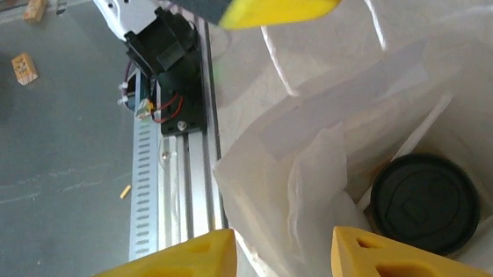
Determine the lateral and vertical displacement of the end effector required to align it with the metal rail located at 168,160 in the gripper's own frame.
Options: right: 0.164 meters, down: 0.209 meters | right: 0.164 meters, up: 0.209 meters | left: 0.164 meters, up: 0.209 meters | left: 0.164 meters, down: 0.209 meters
left: 0.164 meters, down: 0.209 meters
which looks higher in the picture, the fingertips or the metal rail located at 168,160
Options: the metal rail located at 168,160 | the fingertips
the metal rail located at 168,160
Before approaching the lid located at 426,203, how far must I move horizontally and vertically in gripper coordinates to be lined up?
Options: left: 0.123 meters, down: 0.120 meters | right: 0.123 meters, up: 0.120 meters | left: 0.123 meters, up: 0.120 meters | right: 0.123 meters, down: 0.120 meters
right: 0.123 meters, down: 0.120 meters
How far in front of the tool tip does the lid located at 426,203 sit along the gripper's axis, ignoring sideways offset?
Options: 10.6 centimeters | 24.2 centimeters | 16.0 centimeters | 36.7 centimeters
16.0 centimeters
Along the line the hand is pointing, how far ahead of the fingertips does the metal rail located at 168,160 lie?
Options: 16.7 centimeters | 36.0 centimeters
36.0 centimeters
